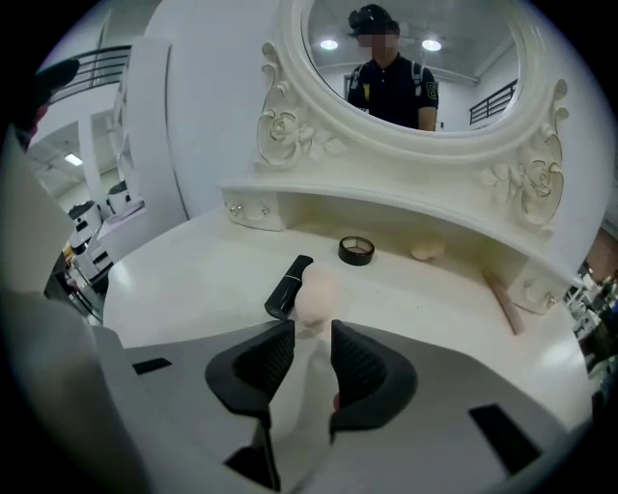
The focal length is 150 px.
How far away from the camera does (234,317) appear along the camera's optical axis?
137 millimetres

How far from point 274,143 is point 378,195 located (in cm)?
26.4

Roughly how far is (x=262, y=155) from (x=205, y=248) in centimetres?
25.1

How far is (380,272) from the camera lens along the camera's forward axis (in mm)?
182

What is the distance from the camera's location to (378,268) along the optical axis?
0.615ft

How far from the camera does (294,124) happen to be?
0.24 m

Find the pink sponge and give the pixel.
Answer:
(315, 292)

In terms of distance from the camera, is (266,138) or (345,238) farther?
(266,138)

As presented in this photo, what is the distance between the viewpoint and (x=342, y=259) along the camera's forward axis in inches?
7.95

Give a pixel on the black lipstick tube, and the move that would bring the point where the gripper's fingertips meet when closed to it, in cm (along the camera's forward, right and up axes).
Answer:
[288,285], offset (3.9, -1.6, 1.5)

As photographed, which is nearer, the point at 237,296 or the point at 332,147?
the point at 237,296

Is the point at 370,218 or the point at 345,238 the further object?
the point at 370,218

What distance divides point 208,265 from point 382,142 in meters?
0.34

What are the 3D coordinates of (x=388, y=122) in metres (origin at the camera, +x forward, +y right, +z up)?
(0.176, 0.127, 0.206)

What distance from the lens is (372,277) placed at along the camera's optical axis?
0.18m

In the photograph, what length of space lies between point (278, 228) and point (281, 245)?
0.146ft

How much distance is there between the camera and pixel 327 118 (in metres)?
0.21

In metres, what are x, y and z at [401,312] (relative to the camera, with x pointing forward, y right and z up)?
(0.135, 0.097, -0.069)

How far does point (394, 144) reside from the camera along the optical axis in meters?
0.18
